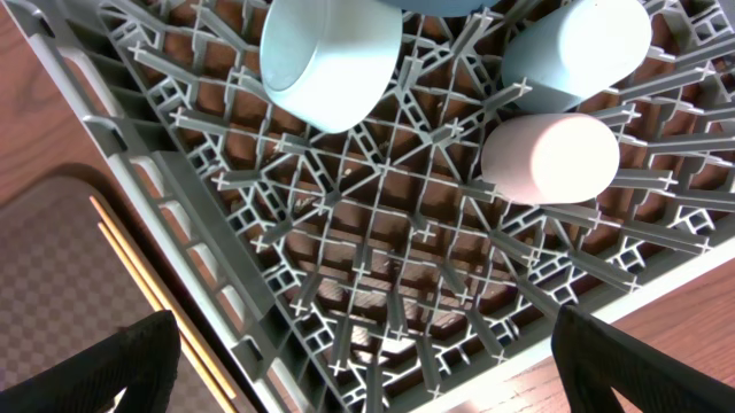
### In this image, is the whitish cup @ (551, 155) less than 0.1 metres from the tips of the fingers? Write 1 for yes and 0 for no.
0

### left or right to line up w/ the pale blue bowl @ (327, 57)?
left

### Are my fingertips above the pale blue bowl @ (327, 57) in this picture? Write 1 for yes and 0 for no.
0

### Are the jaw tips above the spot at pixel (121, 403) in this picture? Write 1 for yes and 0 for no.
1

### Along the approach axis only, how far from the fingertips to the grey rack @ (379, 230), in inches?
around 9.3 inches

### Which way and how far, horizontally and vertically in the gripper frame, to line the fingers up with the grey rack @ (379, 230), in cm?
right 1.3 centimetres and down 9.5 centimetres

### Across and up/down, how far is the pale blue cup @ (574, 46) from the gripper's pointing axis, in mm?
right 132 millimetres and up 66 millimetres

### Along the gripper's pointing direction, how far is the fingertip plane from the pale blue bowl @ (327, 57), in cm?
around 17.3 centimetres

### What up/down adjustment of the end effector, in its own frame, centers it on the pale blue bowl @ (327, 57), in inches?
up 2.3 inches

